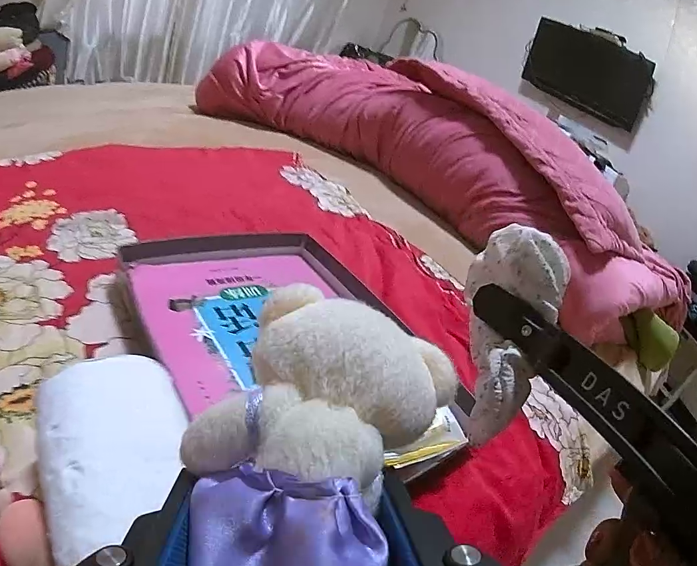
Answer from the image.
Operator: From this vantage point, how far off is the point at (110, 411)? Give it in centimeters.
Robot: 16.1
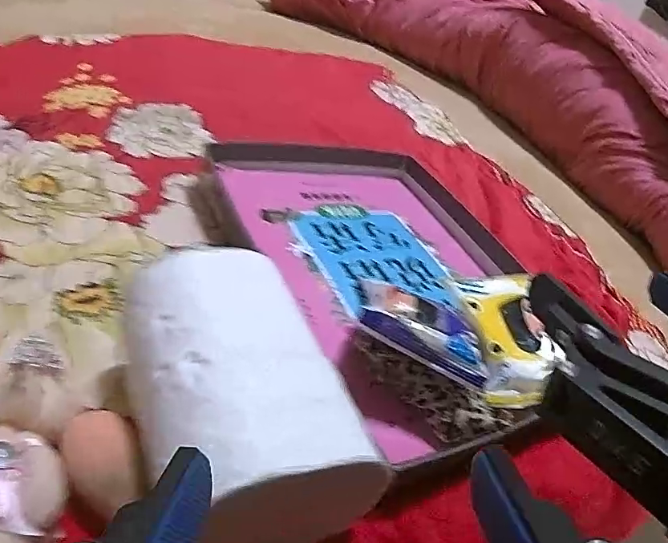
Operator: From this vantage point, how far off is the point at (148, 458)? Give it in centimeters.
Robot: 17.2
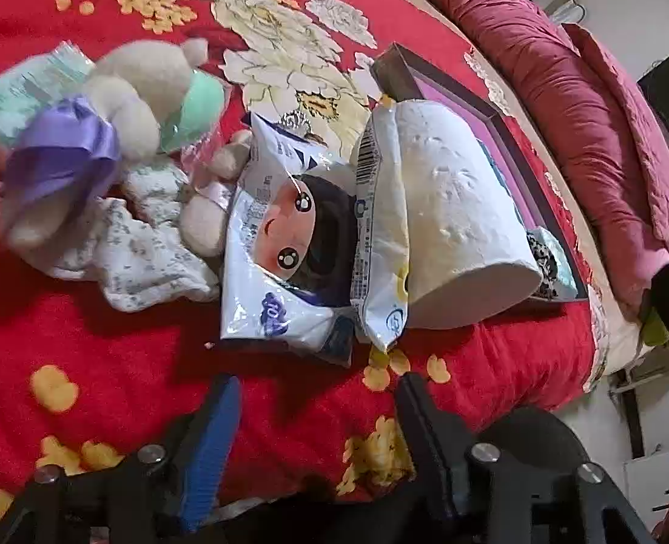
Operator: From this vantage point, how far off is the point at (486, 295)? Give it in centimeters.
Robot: 19.8
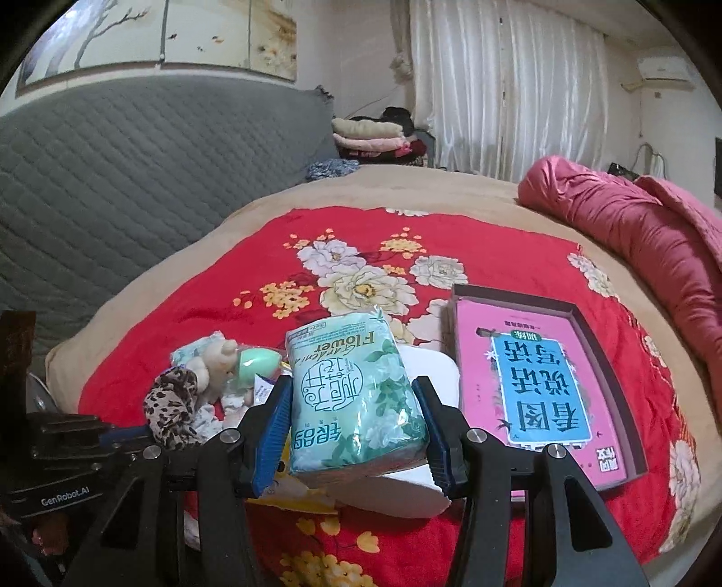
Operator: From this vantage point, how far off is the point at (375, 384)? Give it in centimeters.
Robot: 10.2
